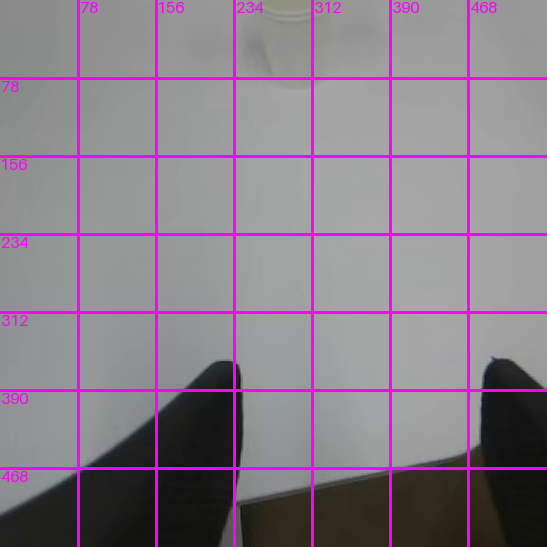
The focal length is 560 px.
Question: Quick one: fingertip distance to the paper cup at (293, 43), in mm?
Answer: 413

